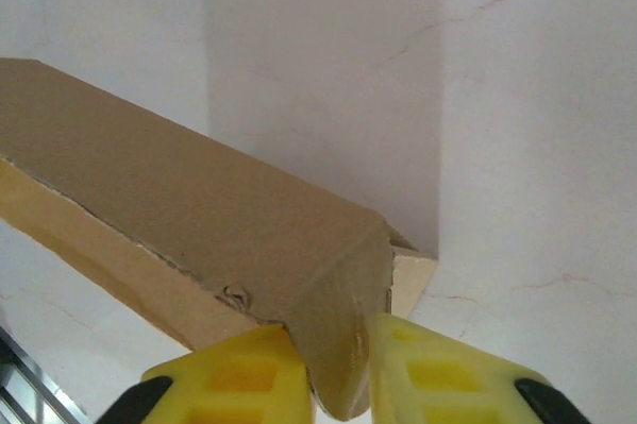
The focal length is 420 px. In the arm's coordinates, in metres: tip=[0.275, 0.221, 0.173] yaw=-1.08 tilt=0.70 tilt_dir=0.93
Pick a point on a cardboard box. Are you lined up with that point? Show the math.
Cardboard box: at (211, 241)
Going straight down, the gripper lands at: (344, 333)
Gap right in the image: about -0.025 m
Gap up in the image: about 0.020 m
Image right, in the arm's axes = (cos(yaw), sin(yaw)) = (cos(-1.08), sin(-1.08)) = (0.471, -0.882)
Image up, in the arm's axes = (-sin(yaw), cos(yaw)) = (0.882, 0.471)
Move = gap right * image right + gap up * image up = -0.025 * (0.471, -0.882) + 0.020 * (0.882, 0.471) = (0.006, 0.031) m
New position = tip + move = (0.275, 0.221) + (0.006, 0.031) = (0.281, 0.252) m
Length of the move = sqrt(0.006^2 + 0.031^2) = 0.032 m
Lined up (within 0.02 m)? 0.032 >= 0.02, so no
